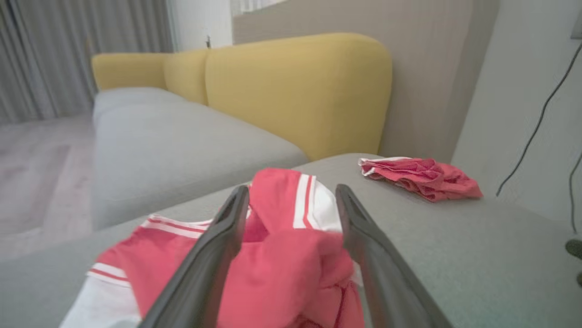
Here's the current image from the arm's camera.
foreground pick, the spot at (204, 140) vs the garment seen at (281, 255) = garment seen at (281, 255)
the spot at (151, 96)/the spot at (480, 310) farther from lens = spot at (151, 96)
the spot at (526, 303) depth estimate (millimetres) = 211
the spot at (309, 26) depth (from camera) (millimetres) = 1032
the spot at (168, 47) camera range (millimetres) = 2970
